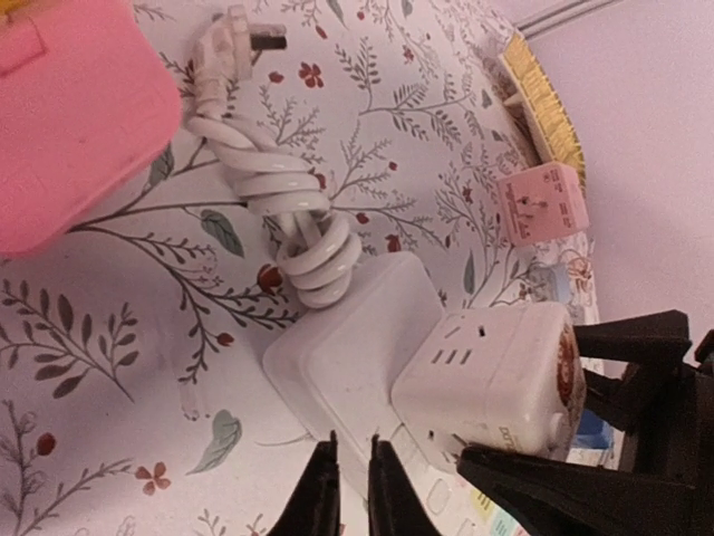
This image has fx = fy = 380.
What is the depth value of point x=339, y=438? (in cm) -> around 12.7cm
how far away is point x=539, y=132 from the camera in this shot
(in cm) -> around 32.9cm
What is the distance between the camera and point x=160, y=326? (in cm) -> around 11.7cm
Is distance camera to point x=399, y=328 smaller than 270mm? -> yes
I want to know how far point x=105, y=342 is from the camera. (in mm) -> around 103mm
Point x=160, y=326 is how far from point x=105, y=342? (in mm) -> around 20mm
